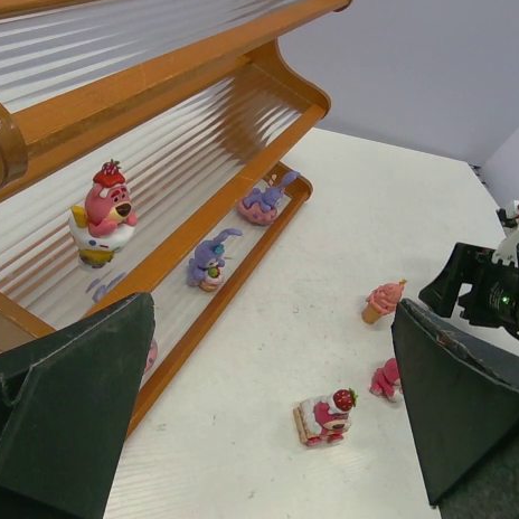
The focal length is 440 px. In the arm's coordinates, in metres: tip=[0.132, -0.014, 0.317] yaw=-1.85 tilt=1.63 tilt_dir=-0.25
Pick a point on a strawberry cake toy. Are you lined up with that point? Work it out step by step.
Strawberry cake toy: at (323, 416)
Going straight down, the gripper lands at: (128, 511)
Gap right in the image ≈ 0.162 m
Gap up in the image ≈ 0.092 m
Image right, in the arm's axes = (cos(yaw), sin(yaw)) = (cos(-1.85), sin(-1.85)) = (-0.276, -0.961)
Image up, in the arm's axes = (-sin(yaw), cos(yaw)) = (0.961, -0.276)
Move = gap right × image right + gap up × image up = 0.162 × (-0.276, -0.961) + 0.092 × (0.961, -0.276) = (0.044, -0.181) m
Target = tip + move = (0.132, -0.014) + (0.044, -0.181) = (0.176, -0.195) m
Length of the move = √(0.044² + (-0.181)²) = 0.186 m
Lined up (within 0.02 m)? 0.186 ≥ 0.02, so no
